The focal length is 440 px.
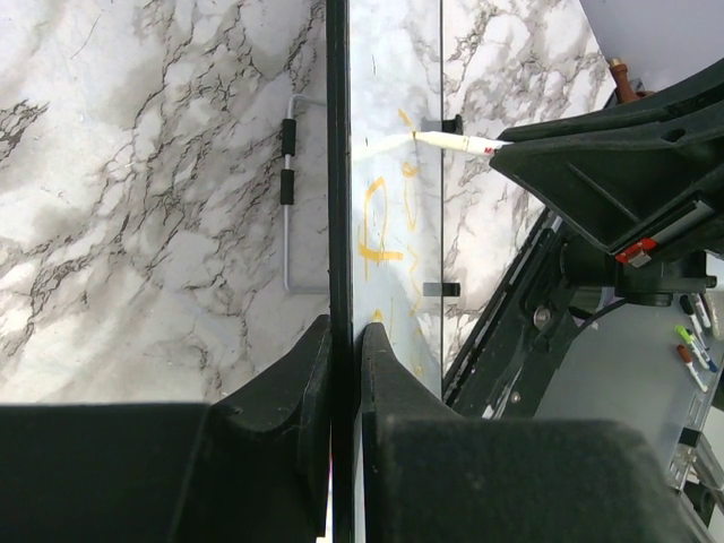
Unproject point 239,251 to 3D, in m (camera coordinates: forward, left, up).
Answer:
(0.323, 0.092, 0.018)

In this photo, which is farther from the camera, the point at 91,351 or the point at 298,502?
the point at 91,351

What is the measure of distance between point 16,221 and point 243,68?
0.178 m

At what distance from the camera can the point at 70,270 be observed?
0.870ft

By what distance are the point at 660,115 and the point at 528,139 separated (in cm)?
6.0

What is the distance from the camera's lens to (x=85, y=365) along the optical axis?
271 mm

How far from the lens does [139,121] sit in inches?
11.16

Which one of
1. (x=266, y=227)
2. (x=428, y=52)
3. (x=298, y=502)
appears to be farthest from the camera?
(x=266, y=227)

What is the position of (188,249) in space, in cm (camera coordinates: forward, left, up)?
(30.3, 12.1, 1.9)

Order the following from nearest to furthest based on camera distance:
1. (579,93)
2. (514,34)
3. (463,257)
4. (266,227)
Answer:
(266,227) < (463,257) < (514,34) < (579,93)

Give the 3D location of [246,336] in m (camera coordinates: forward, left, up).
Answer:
(0.328, 0.088, -0.044)

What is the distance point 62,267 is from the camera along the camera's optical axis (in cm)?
26.3

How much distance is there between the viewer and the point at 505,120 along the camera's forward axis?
1.591 feet

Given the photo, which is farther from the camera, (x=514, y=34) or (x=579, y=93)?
(x=579, y=93)

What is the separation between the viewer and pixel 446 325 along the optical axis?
1.452 ft

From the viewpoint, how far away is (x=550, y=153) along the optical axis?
0.726ft

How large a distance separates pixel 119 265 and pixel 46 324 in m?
0.052

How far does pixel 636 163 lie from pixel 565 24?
1.444 ft

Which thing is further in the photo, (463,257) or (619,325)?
(619,325)

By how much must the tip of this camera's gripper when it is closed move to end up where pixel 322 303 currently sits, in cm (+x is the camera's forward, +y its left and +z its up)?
(21.4, 2.8, -0.3)

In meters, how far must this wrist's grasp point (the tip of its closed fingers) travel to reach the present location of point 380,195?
0.049

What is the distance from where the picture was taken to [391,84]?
0.175 m

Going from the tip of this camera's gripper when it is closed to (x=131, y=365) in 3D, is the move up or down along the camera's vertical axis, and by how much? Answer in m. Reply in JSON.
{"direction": "down", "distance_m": 0.039}

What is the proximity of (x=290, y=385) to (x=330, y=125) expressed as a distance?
0.069 metres

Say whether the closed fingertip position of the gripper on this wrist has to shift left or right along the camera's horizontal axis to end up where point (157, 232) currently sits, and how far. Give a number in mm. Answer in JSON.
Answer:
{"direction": "left", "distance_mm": 131}

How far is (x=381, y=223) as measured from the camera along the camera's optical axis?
0.156m

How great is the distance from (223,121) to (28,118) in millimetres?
113
